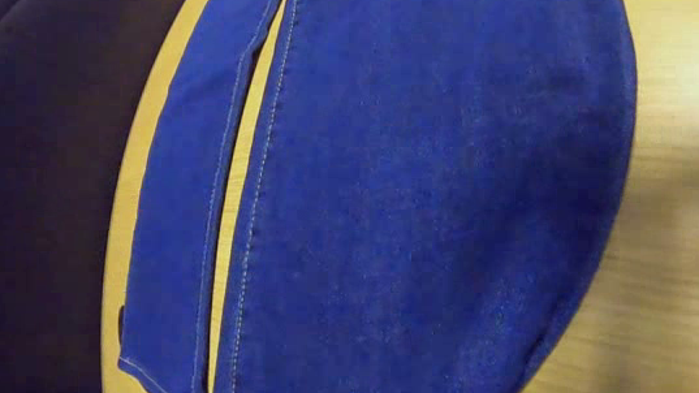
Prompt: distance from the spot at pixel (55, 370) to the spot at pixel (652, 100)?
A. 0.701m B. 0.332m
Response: A. 0.701m

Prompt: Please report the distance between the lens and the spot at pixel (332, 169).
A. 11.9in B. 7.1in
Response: B. 7.1in

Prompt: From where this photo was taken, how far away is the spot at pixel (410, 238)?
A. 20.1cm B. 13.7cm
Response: B. 13.7cm

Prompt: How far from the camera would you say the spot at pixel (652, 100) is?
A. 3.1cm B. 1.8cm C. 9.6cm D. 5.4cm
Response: C. 9.6cm

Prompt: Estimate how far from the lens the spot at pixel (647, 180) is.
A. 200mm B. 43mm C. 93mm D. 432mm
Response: C. 93mm

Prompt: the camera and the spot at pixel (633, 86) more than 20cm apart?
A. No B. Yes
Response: A. No

